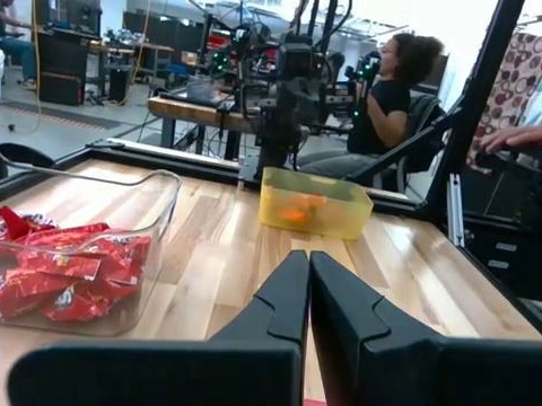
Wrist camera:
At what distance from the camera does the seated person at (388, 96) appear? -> 180.9 cm
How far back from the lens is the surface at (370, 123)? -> 188.6 cm
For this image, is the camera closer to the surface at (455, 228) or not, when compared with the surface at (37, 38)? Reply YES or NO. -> YES
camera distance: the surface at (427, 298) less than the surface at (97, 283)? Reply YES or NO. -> NO
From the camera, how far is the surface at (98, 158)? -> 75.2 cm
